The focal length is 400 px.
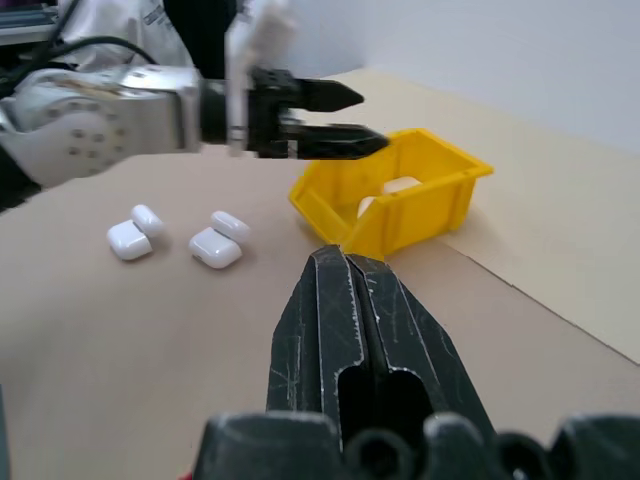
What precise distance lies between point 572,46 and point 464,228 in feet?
1.261

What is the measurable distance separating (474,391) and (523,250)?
397mm

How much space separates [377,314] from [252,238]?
36.1 centimetres

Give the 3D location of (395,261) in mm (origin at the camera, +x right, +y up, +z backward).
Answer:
(78, -21, -387)

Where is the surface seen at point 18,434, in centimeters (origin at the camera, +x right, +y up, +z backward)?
(-19.8, -13.0, -26.1)

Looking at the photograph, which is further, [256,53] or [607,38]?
[607,38]

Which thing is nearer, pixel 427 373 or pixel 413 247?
pixel 427 373

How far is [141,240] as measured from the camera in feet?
1.286

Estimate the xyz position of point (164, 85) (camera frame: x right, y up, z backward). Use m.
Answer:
(-0.105, 0.108, -0.275)

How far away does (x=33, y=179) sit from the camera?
26.4 centimetres

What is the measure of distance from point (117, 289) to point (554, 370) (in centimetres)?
37.3

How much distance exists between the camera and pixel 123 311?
0.344 meters

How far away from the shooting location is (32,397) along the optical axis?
0.929 feet

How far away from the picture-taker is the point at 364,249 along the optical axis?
36.4 centimetres

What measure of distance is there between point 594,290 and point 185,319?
0.370 meters

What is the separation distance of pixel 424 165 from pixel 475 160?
6.0 cm

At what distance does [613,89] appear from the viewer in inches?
22.21

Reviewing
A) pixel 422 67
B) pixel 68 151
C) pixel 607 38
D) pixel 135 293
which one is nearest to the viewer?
pixel 68 151

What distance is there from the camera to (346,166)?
1.415 ft

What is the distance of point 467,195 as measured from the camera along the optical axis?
1.326 ft

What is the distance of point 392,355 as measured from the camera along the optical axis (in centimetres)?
6.0

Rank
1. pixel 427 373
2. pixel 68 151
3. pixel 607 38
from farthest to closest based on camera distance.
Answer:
pixel 607 38 > pixel 68 151 > pixel 427 373

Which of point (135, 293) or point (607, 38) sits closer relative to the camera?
point (135, 293)
